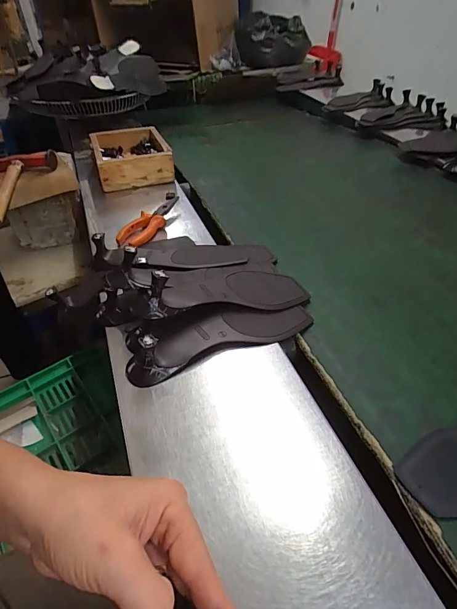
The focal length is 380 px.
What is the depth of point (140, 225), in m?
0.641
